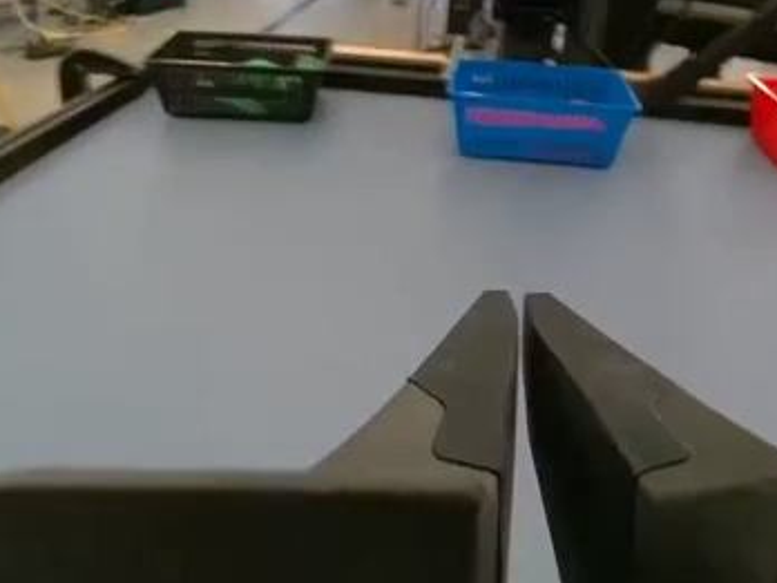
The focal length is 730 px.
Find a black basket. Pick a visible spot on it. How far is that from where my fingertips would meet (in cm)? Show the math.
Where the fingertips would meet: pixel (519, 334), depth ≈ 11.0 cm
Black basket: pixel (246, 77), depth ≈ 61.8 cm
Forward = object depth - fingertip depth = 61.8 - 11.0 = 50.8 cm
Right of the fingertips ≈ -18.6 cm
Down from the fingertips ≈ -13.1 cm
Straight-line distance = √(forward² + right² + down²) = √(50.8² + (-18.6)² + (-13.1)²) = 55.7 cm
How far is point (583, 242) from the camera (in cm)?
47.9
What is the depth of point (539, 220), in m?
0.506
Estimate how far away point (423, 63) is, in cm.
77.9
